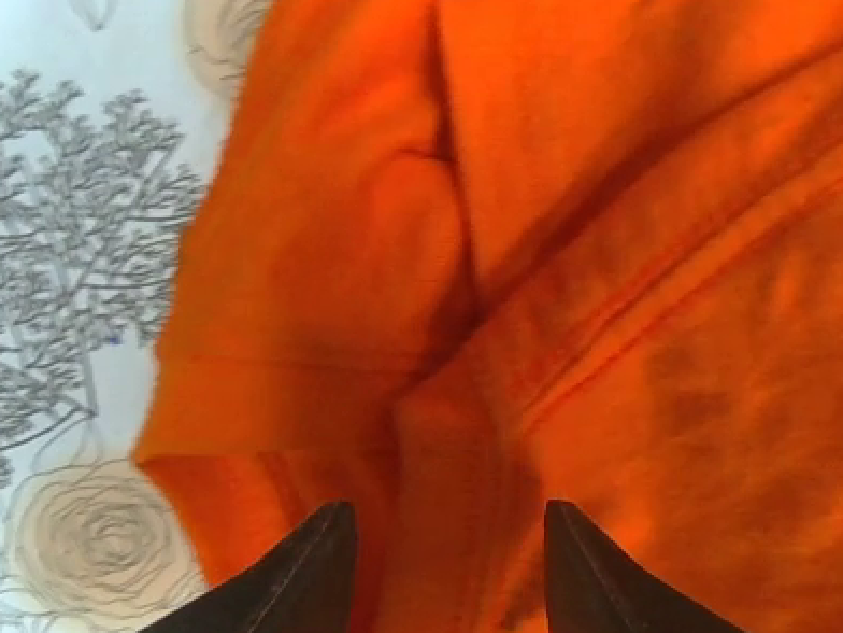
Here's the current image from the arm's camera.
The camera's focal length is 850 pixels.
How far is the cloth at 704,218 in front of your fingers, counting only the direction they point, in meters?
0.036

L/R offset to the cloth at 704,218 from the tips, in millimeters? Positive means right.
43

